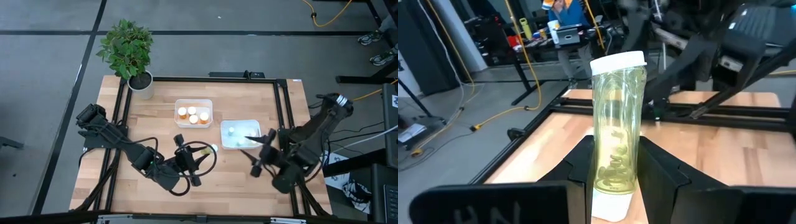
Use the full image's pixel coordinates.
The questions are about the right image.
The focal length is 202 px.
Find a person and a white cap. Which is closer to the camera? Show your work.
Person: pixel (570, 15), depth: about 251.2 cm
White cap: pixel (619, 62), depth: about 9.3 cm
Compare the depths: 9.3 < 251.2
Closer: white cap
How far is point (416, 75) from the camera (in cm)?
420.3
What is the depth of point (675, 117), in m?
0.589
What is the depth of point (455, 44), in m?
4.640
